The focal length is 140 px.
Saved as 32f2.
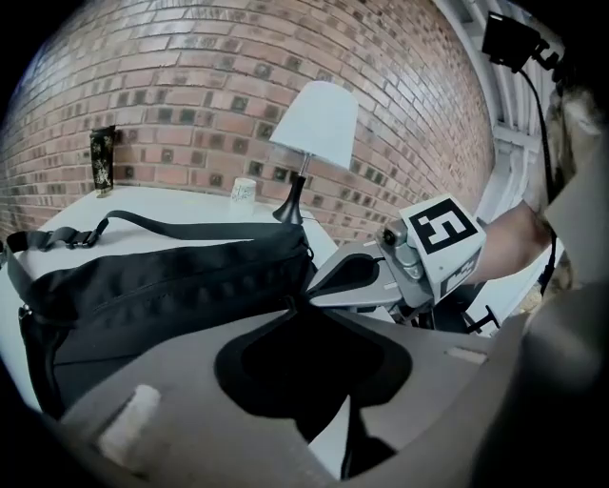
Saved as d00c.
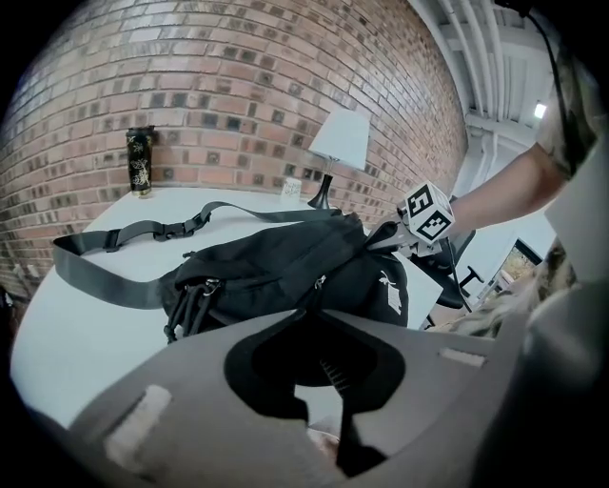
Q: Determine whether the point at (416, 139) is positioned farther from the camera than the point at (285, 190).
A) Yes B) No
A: A
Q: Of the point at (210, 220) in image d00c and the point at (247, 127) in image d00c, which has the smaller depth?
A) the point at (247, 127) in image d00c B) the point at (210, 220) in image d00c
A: B
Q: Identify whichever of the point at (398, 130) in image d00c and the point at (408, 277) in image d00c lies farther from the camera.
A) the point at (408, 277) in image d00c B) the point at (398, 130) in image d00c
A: B
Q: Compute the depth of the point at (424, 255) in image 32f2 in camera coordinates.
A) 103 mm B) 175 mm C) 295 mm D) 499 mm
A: A
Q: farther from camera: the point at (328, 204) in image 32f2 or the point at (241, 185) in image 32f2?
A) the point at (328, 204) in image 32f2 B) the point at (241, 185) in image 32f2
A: A
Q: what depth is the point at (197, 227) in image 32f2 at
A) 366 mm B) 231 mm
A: B
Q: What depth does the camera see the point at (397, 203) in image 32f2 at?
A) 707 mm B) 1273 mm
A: A
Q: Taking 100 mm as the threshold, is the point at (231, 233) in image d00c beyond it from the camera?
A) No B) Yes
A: B
